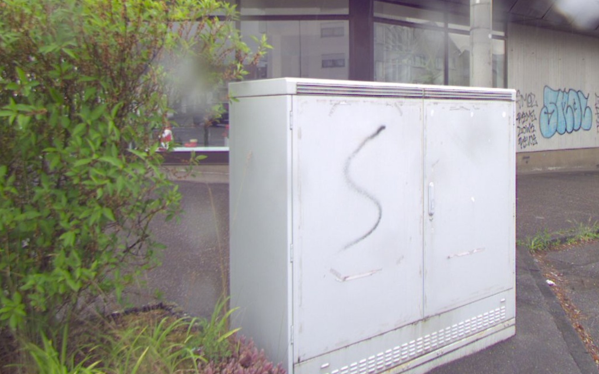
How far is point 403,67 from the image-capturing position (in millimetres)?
11002

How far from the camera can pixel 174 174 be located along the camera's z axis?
8.79ft

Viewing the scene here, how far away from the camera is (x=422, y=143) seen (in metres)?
3.07

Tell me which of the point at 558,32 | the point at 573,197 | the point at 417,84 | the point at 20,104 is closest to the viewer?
the point at 20,104

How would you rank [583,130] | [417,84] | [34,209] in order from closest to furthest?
[417,84]
[34,209]
[583,130]

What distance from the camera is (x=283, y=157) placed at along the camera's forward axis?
262cm

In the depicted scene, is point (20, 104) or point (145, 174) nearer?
point (20, 104)

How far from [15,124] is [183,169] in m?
0.86

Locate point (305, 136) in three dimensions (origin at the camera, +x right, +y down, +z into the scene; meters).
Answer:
(0.03, -0.22, 2.61)

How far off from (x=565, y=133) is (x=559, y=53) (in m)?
1.98

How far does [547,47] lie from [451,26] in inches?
94.3

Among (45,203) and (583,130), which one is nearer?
(45,203)

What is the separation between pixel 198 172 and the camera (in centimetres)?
260

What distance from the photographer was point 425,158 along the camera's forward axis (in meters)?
3.09

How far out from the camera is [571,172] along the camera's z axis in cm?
1343

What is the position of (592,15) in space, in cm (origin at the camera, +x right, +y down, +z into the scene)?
(692, -389, 1304)

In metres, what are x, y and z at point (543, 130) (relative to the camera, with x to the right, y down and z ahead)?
(5.97, -1.34, 13.87)

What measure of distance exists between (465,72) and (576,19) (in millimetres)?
2921

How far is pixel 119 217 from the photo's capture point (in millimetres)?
7056

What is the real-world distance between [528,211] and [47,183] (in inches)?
276

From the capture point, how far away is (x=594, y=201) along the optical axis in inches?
358

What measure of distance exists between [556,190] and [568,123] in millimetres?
5358

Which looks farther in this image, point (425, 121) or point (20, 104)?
point (425, 121)
